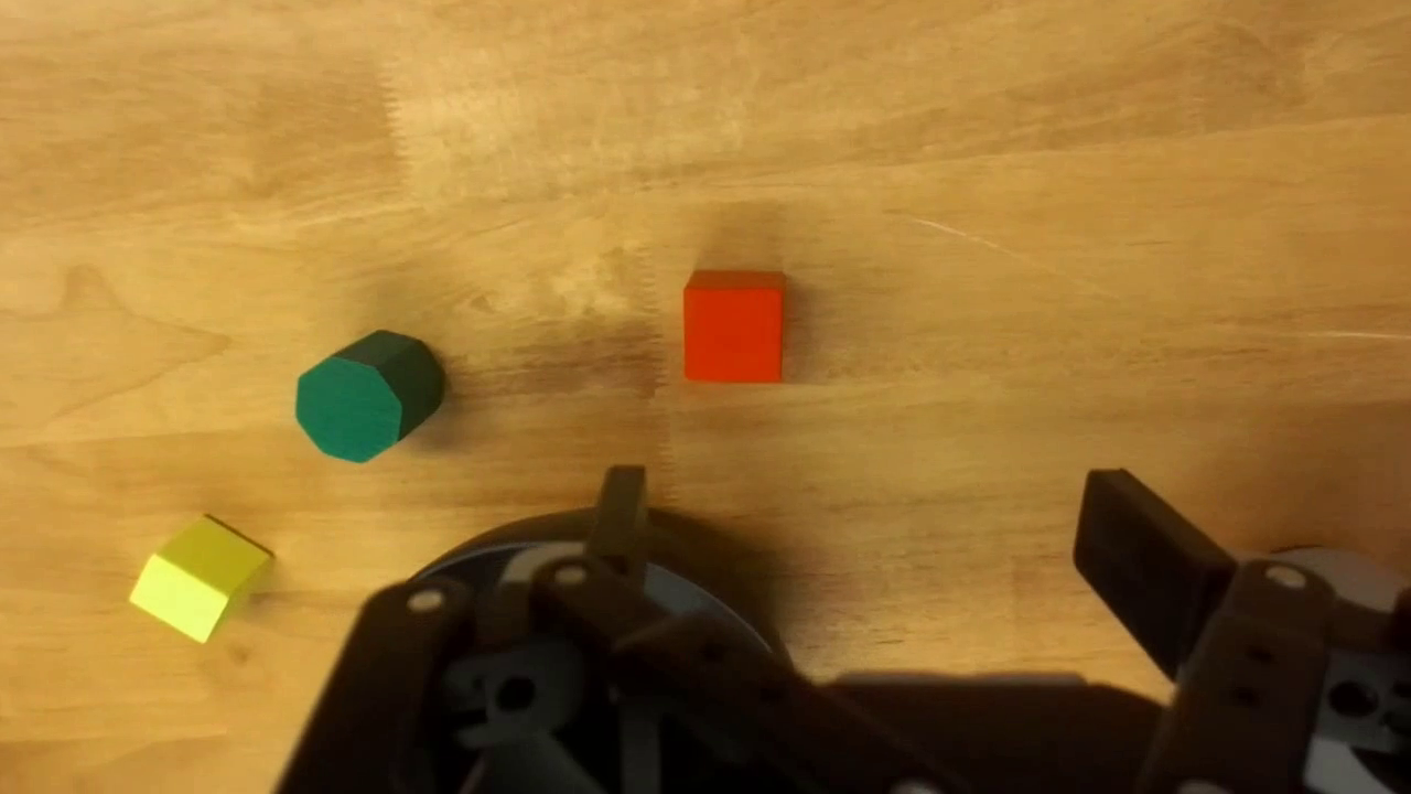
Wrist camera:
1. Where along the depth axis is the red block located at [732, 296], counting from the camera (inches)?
10.3 in
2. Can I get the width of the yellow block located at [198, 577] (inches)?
1.4 in
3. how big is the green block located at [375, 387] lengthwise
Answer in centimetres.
5.1 cm
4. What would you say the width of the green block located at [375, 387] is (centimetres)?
3.6 cm
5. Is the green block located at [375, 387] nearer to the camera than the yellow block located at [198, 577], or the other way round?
the green block
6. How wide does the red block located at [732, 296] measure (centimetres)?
3.2 cm
